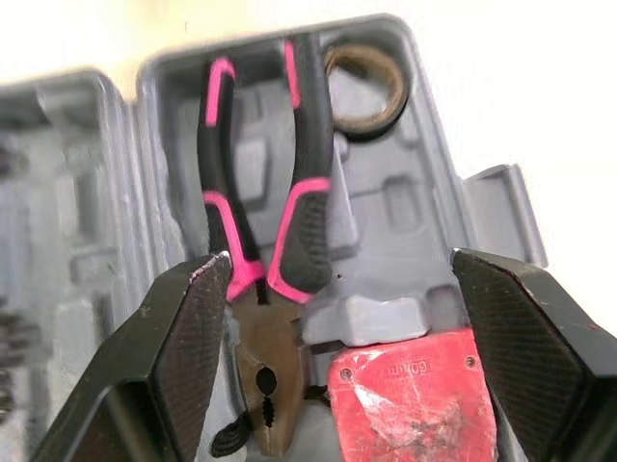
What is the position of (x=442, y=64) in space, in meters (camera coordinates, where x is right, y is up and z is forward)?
(0.057, 0.075, 0.169)

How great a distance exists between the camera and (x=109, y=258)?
0.505 ft

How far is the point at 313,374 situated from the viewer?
0.480 feet

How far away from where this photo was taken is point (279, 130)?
16.4 cm

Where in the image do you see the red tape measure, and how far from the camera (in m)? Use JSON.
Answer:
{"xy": [411, 394], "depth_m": 0.134}

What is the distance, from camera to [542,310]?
6.6 cm

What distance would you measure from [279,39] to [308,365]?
0.133 metres

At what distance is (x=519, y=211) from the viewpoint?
0.444ft

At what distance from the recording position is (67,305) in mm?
147

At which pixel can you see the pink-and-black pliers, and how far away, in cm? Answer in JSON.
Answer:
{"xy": [306, 231], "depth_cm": 13.4}

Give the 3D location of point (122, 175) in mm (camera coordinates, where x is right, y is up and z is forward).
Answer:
(-76, 22, 150)

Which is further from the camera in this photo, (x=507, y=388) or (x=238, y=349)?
(x=238, y=349)

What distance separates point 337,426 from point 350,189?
0.295ft

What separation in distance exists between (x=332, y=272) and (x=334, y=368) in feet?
0.118

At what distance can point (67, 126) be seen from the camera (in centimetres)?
16.6

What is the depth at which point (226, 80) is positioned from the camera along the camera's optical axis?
15.4 centimetres

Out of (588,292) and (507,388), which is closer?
(507,388)

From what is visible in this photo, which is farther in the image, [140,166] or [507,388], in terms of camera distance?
[140,166]

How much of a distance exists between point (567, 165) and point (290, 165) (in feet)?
0.384
